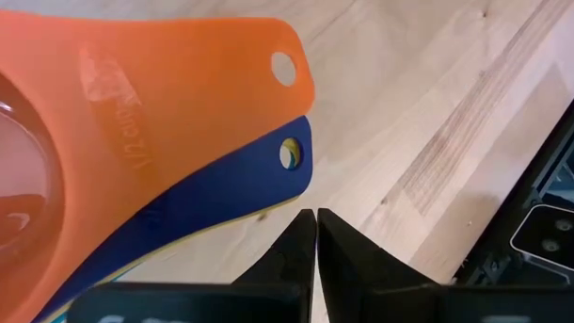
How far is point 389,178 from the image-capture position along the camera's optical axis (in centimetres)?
18.2

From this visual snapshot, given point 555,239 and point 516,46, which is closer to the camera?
point 555,239

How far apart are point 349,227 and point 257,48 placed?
0.290 ft

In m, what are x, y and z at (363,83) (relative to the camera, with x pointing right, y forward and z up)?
(0.042, 0.168, 0.043)

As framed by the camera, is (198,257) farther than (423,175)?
No

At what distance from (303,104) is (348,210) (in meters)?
0.065

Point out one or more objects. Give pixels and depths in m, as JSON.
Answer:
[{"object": "stacked handles", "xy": [287, 159], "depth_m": 0.147}]

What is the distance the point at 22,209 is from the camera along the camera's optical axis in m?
0.096

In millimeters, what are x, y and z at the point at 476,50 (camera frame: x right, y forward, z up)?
(127, 205, 74)

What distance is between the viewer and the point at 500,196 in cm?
23.1

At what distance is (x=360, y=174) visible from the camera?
0.565ft

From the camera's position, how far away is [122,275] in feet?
0.408

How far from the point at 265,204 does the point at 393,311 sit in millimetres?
101

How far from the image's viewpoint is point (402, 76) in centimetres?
17.9

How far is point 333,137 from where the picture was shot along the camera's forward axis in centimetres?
16.2

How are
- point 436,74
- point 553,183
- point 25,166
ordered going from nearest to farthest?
point 25,166
point 436,74
point 553,183

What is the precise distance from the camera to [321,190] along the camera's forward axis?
0.162 meters
